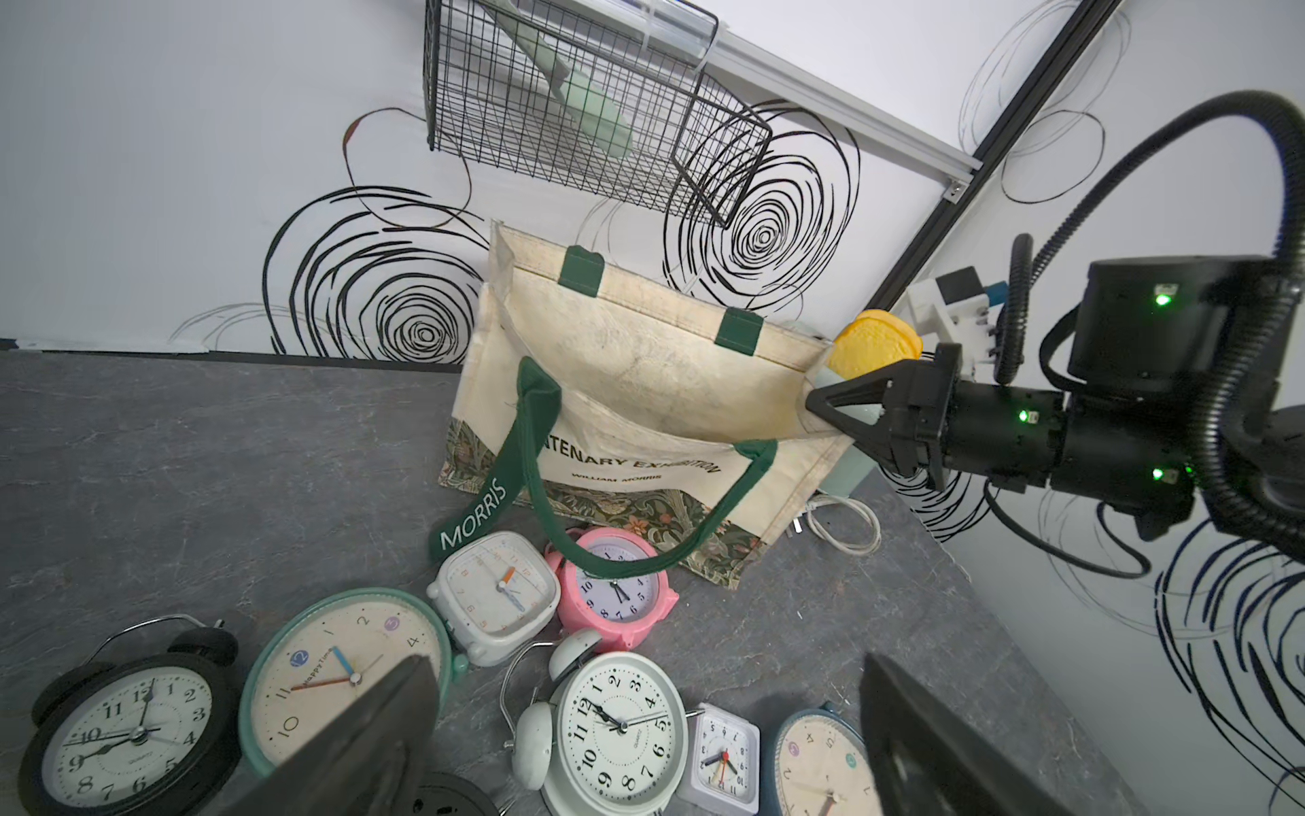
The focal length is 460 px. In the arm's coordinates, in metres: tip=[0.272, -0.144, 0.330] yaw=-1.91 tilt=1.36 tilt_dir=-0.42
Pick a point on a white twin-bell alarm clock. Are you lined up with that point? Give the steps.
White twin-bell alarm clock: at (620, 732)
Going straight down, the gripper lands: below the picture
Offset right in the picture ≈ 0.083 m
Offset up in the picture ≈ 0.078 m
Picture right, in the arm's axes = (cos(yaw), sin(yaw)) = (cos(-1.91), sin(-1.91)) = (-0.333, -0.943)
Picture up, in the arm's axes = (-sin(yaw), cos(yaw)) = (0.943, -0.333)
Move = offset right × picture right + offset up × picture up = 0.083 × (-0.333, -0.943) + 0.078 × (0.943, -0.333) = (0.046, -0.104) m
New position = tip + move = (0.272, -0.144) + (0.046, -0.104) = (0.318, -0.248) m
Distance to move = √(0.046² + (-0.104)²) = 0.114 m
Lined up (within 0.02 m)? 0.114 ≥ 0.02, so no
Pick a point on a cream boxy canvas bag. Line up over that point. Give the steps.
Cream boxy canvas bag: at (637, 368)
Going straight down, the gripper lands: below the picture
Offset right in the picture ≈ 0.039 m
Offset up in the picture ≈ 0.301 m
Picture right, in the arm's axes = (cos(yaw), sin(yaw)) = (cos(-1.91), sin(-1.91)) = (-0.333, -0.943)
Picture up, in the arm's axes = (-sin(yaw), cos(yaw)) = (0.943, -0.333)
Move = offset right × picture right + offset up × picture up = 0.039 × (-0.333, -0.943) + 0.301 × (0.943, -0.333) = (0.271, -0.137) m
New position = tip + move = (0.272, -0.144) + (0.271, -0.137) = (0.543, -0.281) m
Distance to move = √(0.271² + (-0.137)²) = 0.304 m
Lined up before the move (within 0.02 m)? 0.304 ≥ 0.02, so no
